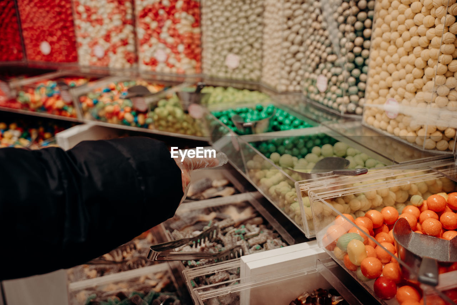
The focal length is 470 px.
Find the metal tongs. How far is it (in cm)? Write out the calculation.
Location: (192, 255)
Edge pixels: (148, 252), (240, 246)
Apparent span = sqrt((240 - 148)^2 + (252 - 246)^2) = 92 px
Real span: about 18.2 cm
Depth = focal length * real span / apparent span = 470 * 18.2 / 92 = 93.0 cm
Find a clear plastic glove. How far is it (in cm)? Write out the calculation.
Location: (197, 166)
Edge pixels: (181, 177), (223, 153)
Apparent span = sqrt((223 - 181)^2 + (177 - 153)^2) = 48 px
Real span: about 8.6 cm
Depth = focal length * real span / apparent span = 470 * 8.6 / 48 = 84.2 cm
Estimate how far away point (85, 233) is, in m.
0.682
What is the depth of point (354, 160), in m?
0.993
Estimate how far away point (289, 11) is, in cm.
142.2
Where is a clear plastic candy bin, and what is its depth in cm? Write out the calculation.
Location: (298, 157)
Edge pixels: (246, 175), (388, 159)
Apparent span = sqrt((388 - 246)^2 + (175 - 159)^2) = 143 px
Real span: about 31.7 cm
Depth = focal length * real span / apparent span = 470 * 31.7 / 143 = 104.2 cm
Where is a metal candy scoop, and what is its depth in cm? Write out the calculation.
Location: (331, 168)
Edge pixels: (289, 169), (366, 168)
Apparent span = sqrt((366 - 289)^2 + (169 - 168)^2) = 77 px
Real span: about 15.8 cm
Depth = focal length * real span / apparent span = 470 * 15.8 / 77 = 96.4 cm
